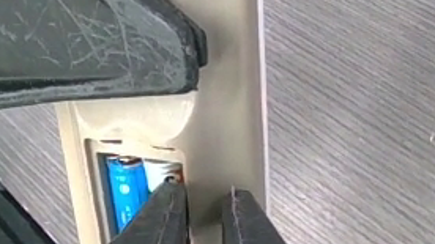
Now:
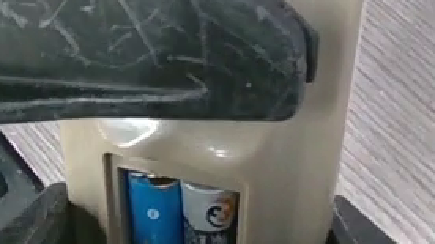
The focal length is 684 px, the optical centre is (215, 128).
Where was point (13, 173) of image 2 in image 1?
out of view
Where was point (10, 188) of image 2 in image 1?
out of view
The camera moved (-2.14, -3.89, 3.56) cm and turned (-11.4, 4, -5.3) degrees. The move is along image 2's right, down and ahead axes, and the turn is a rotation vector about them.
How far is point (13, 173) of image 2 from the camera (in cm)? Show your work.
In image 1: out of view, so can't triangulate
Depth ≈ 37.2 cm
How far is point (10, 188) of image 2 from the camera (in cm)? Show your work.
In image 1: out of view, so can't triangulate
Depth ≈ 37.2 cm
